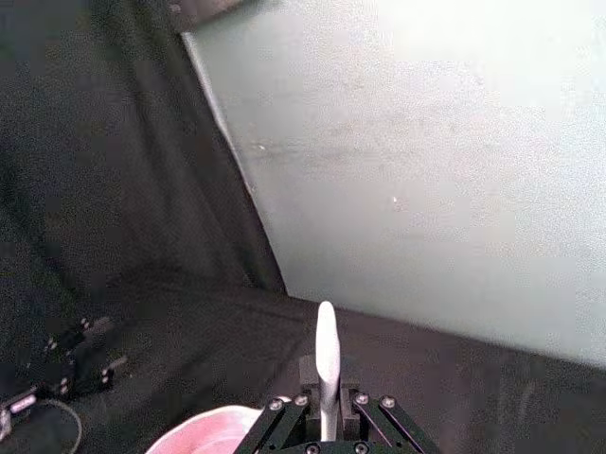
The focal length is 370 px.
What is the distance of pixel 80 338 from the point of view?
1.600ft

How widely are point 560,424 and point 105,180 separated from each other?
909 mm

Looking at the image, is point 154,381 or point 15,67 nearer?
point 154,381

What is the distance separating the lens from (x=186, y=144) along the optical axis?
91.2 cm

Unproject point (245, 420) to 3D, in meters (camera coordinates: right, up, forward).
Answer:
(-0.058, -0.197, 0.378)

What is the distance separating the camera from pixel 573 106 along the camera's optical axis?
1.734 ft

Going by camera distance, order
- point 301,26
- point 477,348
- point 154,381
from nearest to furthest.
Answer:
point 477,348 < point 154,381 < point 301,26

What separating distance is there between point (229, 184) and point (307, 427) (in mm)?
872

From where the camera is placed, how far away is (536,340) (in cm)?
76.5

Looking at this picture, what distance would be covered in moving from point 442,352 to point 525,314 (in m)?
0.408

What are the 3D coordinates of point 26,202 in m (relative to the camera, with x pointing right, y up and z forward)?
(-0.572, 0.052, 0.765)

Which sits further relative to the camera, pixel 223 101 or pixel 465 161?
pixel 223 101

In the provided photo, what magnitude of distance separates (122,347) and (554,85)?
799mm

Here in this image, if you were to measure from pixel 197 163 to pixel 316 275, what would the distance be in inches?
17.22

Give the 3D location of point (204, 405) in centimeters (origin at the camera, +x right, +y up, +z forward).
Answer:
(-12.8, -23.1, 48.2)

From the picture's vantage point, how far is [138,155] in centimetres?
87.8

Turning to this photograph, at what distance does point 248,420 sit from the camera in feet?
1.231

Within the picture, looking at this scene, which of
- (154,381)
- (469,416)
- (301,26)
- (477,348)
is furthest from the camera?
(301,26)

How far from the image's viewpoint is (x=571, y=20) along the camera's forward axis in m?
0.482

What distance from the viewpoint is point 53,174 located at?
0.788 m

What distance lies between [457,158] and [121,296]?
2.456 feet

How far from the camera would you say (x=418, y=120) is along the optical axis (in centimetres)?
66.1

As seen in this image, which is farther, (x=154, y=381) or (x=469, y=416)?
(x=154, y=381)
